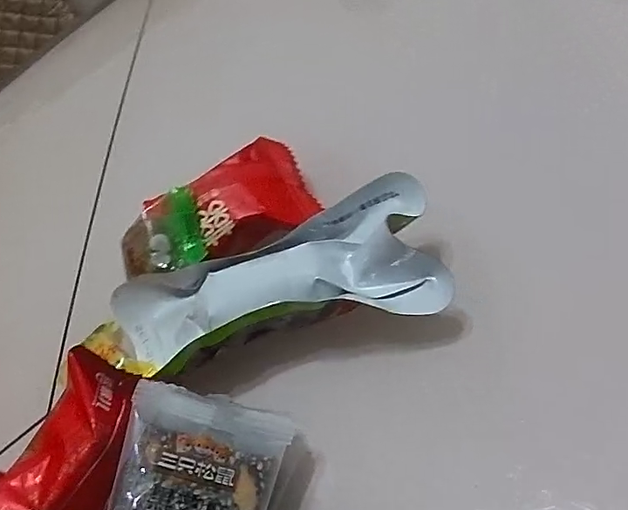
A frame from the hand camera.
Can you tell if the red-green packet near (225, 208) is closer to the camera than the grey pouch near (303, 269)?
No
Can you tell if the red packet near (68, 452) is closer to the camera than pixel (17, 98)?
Yes
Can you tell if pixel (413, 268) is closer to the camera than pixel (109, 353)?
Yes
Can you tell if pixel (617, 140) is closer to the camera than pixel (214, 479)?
No
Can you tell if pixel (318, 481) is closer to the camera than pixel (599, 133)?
Yes
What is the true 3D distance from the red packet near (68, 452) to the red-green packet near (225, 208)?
98 mm
